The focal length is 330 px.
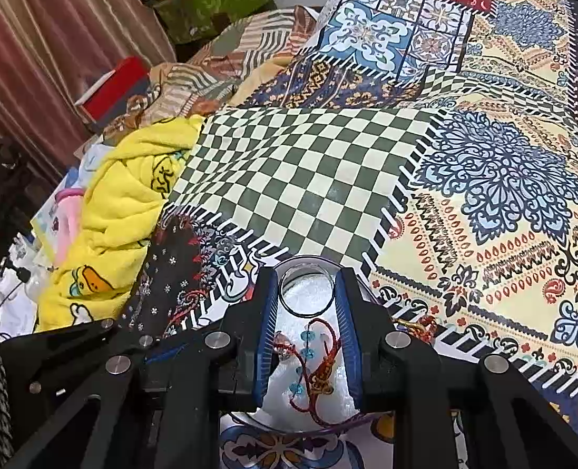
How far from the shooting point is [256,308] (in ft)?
0.32

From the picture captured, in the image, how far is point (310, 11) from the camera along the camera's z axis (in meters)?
0.74

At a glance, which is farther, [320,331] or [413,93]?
[413,93]

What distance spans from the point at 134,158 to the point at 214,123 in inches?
6.96

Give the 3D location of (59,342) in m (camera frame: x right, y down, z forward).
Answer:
(-0.113, 0.057, 0.125)

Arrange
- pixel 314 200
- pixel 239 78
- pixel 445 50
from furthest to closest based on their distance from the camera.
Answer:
pixel 239 78 > pixel 445 50 > pixel 314 200

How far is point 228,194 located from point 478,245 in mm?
179

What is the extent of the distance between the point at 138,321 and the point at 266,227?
0.14m

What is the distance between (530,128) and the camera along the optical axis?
21.5 cm

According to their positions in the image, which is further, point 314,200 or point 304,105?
point 304,105

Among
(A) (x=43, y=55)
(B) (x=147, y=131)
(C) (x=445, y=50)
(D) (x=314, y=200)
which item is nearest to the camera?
(D) (x=314, y=200)

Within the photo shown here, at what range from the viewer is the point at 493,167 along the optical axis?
17.8 centimetres

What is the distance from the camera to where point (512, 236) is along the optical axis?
153 millimetres

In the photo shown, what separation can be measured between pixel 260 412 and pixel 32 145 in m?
1.78

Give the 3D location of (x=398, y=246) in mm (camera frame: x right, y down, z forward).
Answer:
(65, 8, 188)

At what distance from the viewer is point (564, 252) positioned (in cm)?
13.8

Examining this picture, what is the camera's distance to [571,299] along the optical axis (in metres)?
0.13

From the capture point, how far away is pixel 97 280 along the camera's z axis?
38.9cm

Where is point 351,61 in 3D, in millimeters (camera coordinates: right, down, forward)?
(83, -229, 384)

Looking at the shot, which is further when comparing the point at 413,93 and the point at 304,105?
the point at 304,105

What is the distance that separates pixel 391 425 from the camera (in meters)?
0.15

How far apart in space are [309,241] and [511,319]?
13.7 centimetres

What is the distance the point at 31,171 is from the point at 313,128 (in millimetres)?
1801
